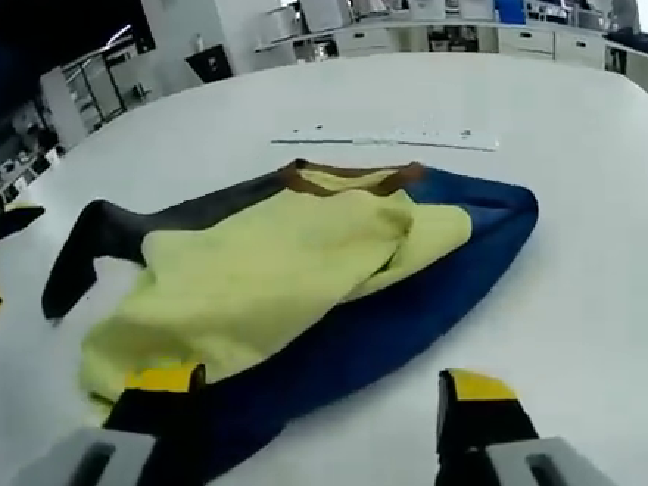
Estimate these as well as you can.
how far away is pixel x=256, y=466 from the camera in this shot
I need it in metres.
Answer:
0.128 m
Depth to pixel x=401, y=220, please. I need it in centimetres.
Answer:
19.2 cm
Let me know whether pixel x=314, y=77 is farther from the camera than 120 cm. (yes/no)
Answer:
No
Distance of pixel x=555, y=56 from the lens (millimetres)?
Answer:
1310 mm
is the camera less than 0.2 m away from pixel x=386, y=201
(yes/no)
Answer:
No
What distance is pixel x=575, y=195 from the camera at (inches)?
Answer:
8.4 in
